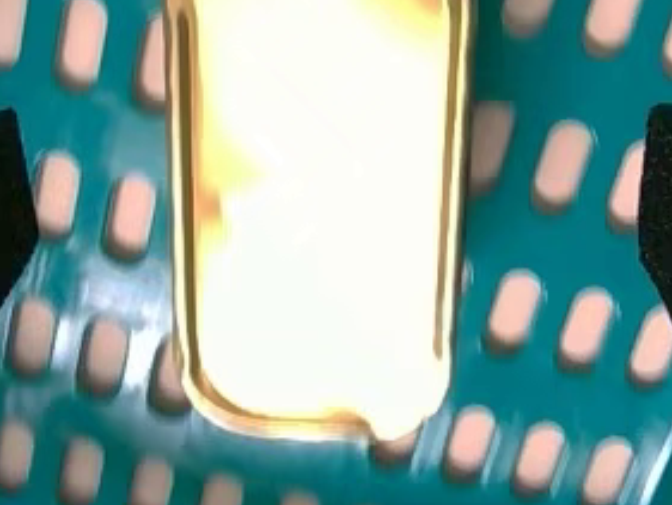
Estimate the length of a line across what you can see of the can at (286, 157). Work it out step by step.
Real size ~ 5.0 cm
Opposite edges: (171, 152), (465, 166)
Apparent size = sqrt((465 - 171)**2 + (166 - 152)**2) = 294 px
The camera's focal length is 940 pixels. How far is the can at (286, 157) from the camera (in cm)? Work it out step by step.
Distance = focal length * real size / apparent size = 940 * 5.0 / 294 = 16.0 cm
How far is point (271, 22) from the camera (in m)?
0.149
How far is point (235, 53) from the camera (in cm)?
15.2
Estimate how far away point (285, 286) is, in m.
0.163
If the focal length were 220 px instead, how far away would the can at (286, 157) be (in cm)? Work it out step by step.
Distance = focal length * real size / apparent size = 220 * 5.0 / 294 = 3.7 cm
